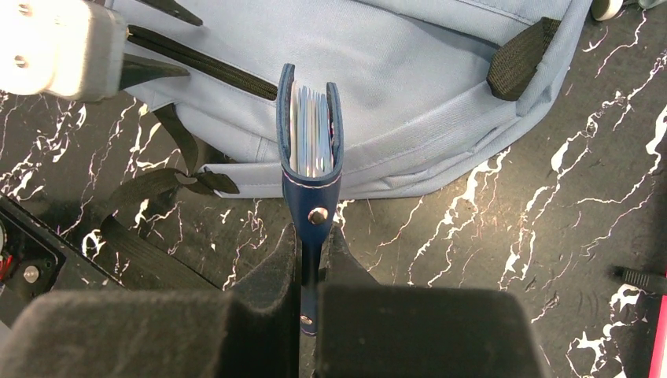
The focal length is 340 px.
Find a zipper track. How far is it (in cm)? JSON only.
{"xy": [145, 37], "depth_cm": 30.6}
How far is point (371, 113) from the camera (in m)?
0.284
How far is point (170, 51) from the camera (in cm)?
30.4
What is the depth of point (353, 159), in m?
0.265
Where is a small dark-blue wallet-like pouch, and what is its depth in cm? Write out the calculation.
Location: (311, 193)
Edge pixels: (286, 200), (338, 197)
Size in pixels = sqrt((338 - 286)**2 + (200 - 197)**2) = 52 px
Real size ~ 1.7 cm
Distance = focal length * real size / size in pixels = 340 * 1.7 / 52 = 11.1 cm
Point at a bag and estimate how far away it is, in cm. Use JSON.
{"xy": [410, 55], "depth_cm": 27.1}
